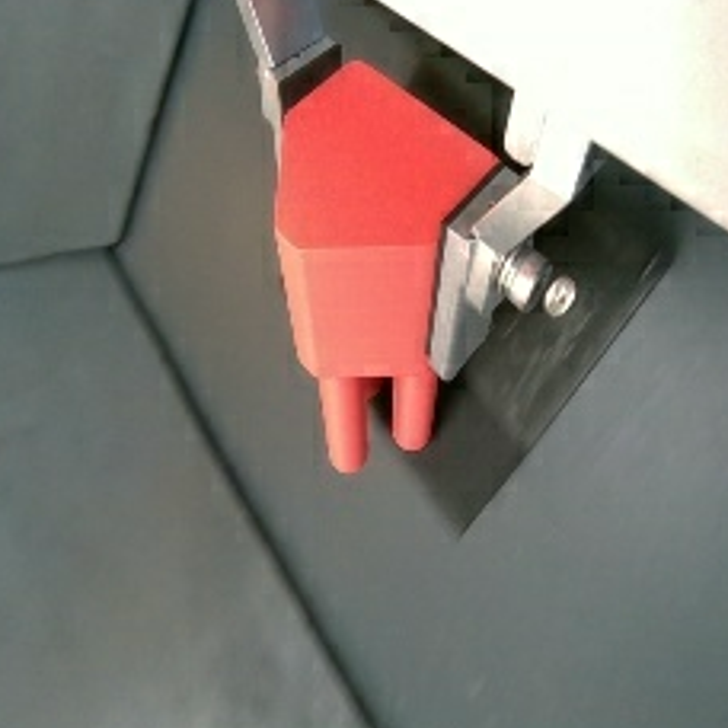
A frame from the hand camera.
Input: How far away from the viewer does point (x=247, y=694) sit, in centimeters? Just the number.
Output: 27.4
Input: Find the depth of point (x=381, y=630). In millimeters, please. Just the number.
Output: 268
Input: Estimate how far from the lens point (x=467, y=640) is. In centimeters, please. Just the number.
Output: 23.9
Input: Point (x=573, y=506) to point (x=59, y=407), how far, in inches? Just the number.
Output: 12.6
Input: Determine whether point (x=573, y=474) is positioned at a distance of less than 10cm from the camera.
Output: No
